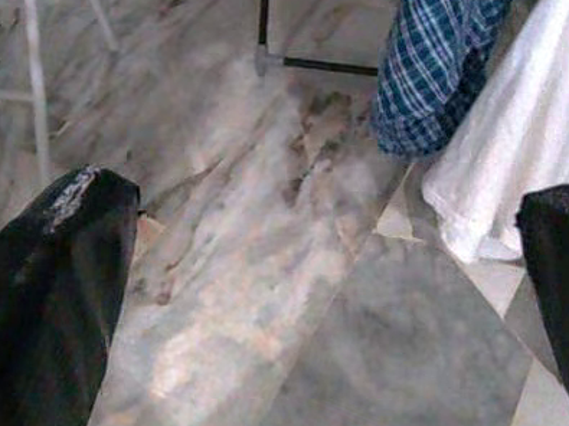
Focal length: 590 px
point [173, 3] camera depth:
1.29 meters
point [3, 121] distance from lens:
1.09 meters
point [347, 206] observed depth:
1.00 meters
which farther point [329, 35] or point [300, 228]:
point [329, 35]
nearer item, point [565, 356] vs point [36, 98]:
point [565, 356]
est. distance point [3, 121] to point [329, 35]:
0.68 meters
